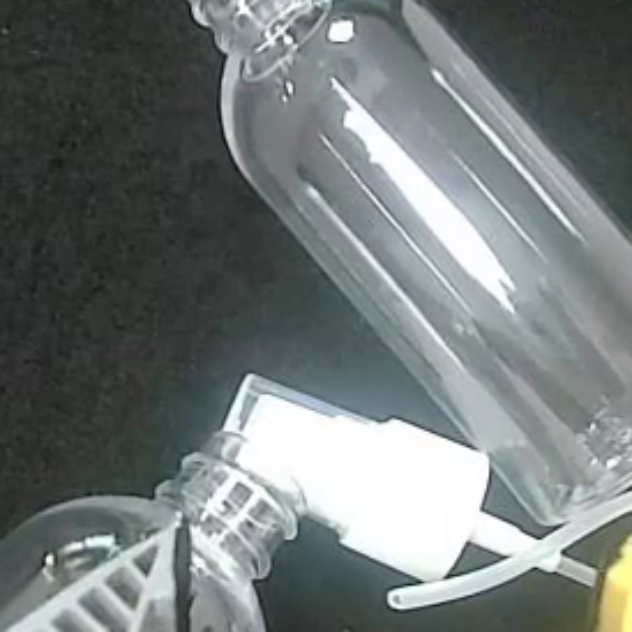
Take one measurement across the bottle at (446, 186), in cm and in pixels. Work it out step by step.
Actual size ≈ 4.2 cm
Edge pixels: (337, 282), (523, 120)
Size in pixels = √((523 - 337)² + (282 - 120)²) = 247 px
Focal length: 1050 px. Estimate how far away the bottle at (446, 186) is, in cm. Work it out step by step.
Depth = focal length · actual size / size in pixels = 1050 · 4.2 / 247 = 17.9 cm
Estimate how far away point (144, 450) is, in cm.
18.1
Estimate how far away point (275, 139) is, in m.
0.178
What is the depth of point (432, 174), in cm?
17.3
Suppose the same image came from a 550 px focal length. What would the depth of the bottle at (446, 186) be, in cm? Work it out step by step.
Depth = focal length · actual size / size in pixels = 550 · 4.2 / 247 = 9.4 cm
